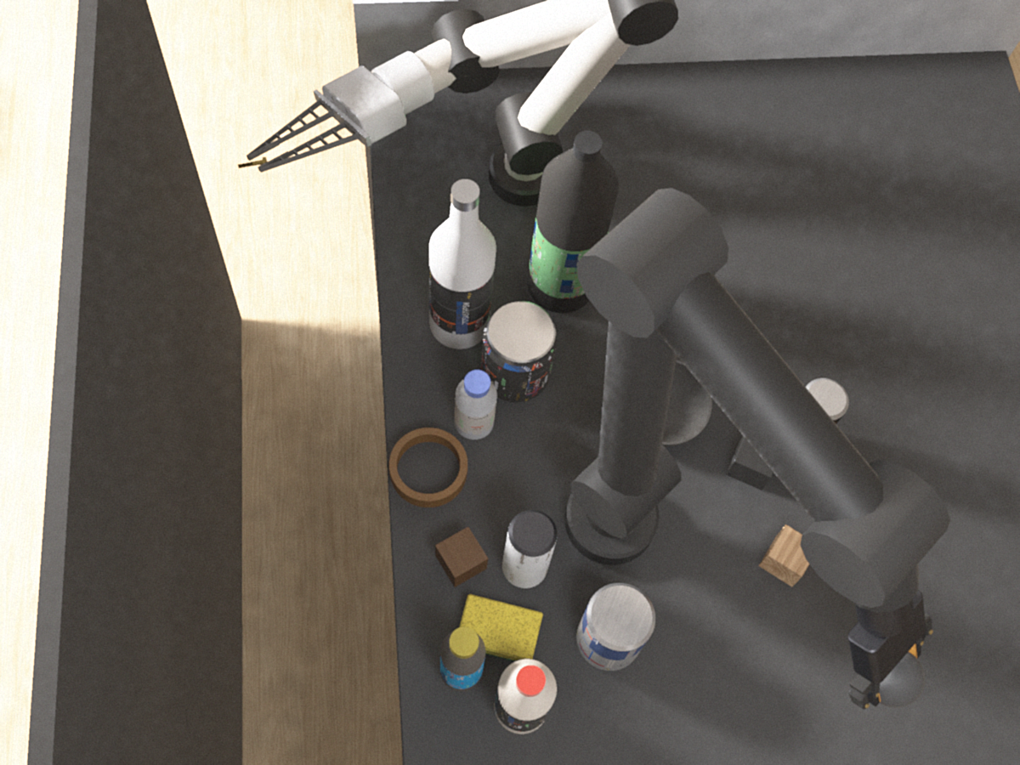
(1) camera to the jar at column 518, row 350 distance pls
A rough figure will do.
Solution: Maybe 5 ft.
(2) camera to the cube at column 785, row 557 distance pls
A rough figure will do.
Solution: Maybe 5 ft.
(3) camera to the block at column 461, row 557 distance pls
A rough figure will do.
Solution: Maybe 5 ft.
(4) camera to the can at column 529, row 548 distance pls
A rough figure will do.
Solution: Maybe 4 ft.
